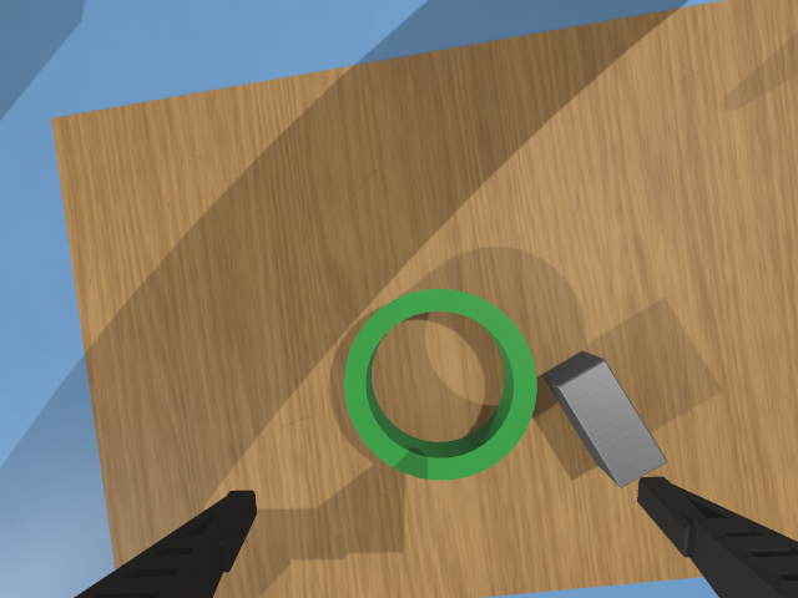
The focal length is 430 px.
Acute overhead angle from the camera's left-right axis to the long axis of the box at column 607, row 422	59 deg
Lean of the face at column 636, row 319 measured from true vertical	90 deg
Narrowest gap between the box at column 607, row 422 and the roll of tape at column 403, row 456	8 millimeters
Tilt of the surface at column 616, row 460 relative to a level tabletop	0 deg
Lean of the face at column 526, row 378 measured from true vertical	90 deg
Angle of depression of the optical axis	86 deg
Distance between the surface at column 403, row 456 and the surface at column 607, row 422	102 millimeters
